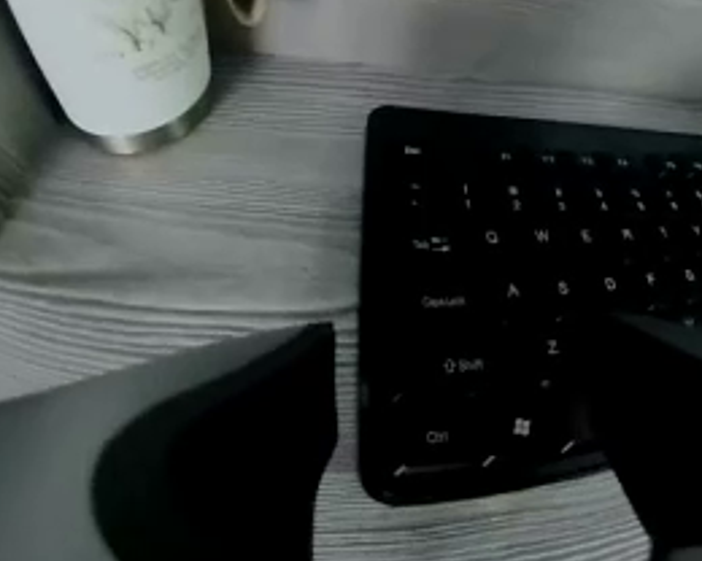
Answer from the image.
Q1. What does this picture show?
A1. It shows a black keyboard on a grey wood-grain surface, with part of a white cylindrical container behind it and dark gripper fingers in the foreground.

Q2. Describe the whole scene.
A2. A black object with white lettered keys lies on the right side of a grey wood-grain surface. At the upper left is the lower part of a white container with a plant-like design and a metallic base. Dark gripper fingers reach in from the bottom left and the right.

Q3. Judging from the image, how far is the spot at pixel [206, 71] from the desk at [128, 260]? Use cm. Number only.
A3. 8.3

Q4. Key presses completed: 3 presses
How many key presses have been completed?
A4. 3 presses have been completed.

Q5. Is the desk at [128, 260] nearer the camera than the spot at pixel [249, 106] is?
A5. yep

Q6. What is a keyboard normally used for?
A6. It is used for typing text and commands into a computer.

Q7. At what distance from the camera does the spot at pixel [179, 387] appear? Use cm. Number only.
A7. 7.7

